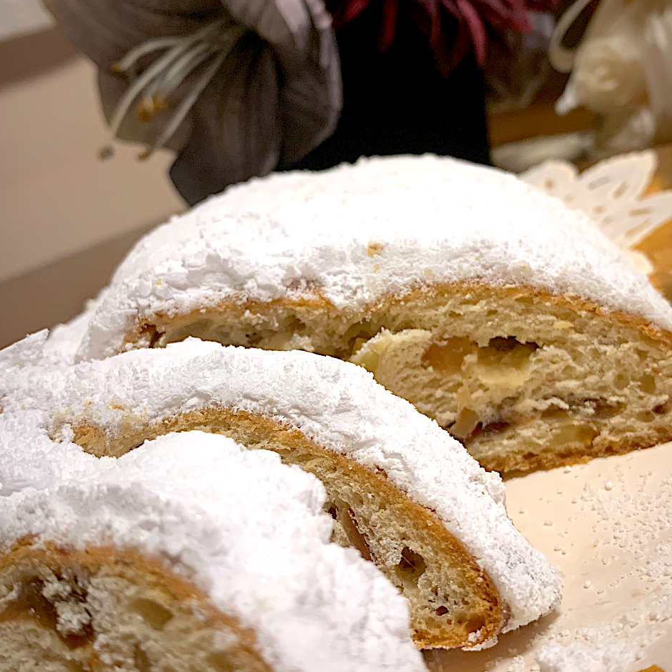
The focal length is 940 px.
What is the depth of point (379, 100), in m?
0.345
